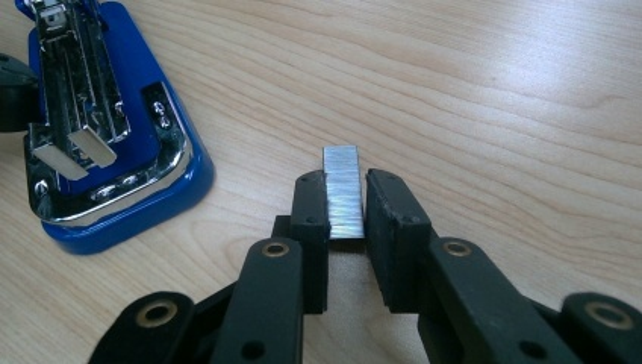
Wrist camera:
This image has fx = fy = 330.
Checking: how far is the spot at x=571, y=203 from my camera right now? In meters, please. 0.114m
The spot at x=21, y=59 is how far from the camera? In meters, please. 0.169m
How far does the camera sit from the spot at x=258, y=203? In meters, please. 0.119m
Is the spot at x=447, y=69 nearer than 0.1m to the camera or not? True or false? False
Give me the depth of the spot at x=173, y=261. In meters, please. 0.109m
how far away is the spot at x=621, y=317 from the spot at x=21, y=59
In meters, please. 0.247m
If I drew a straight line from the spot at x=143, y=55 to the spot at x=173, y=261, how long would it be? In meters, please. 0.097m
